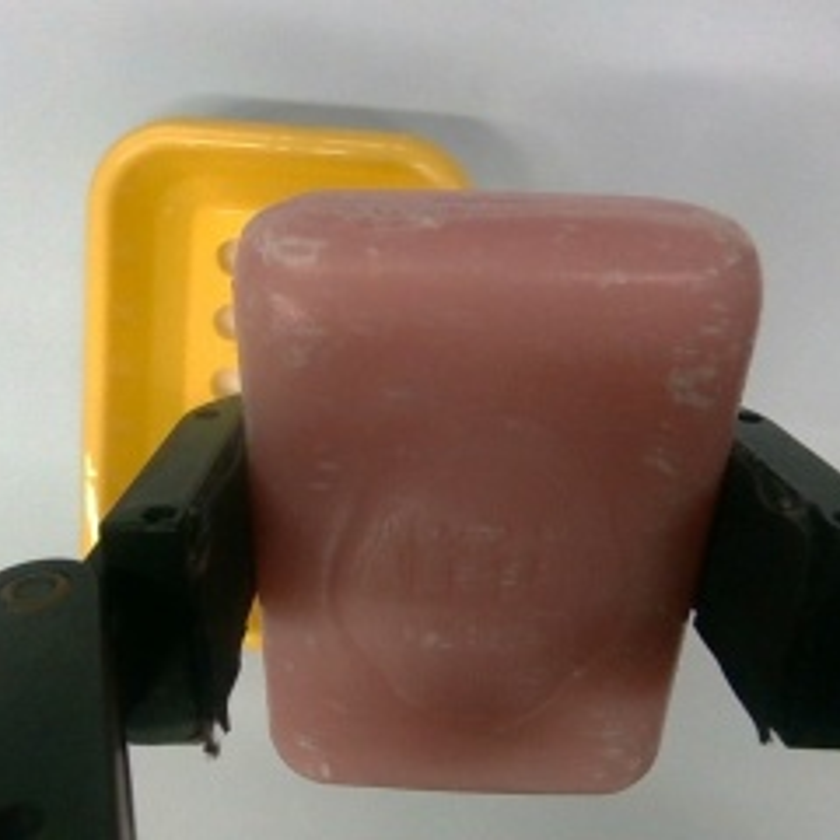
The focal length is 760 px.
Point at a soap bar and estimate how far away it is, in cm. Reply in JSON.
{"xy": [498, 341], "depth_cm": 7.5}
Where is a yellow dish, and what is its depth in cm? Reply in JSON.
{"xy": [194, 173], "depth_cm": 18.8}
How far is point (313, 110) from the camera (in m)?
0.205
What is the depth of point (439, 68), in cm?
20.1
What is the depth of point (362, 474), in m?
0.081
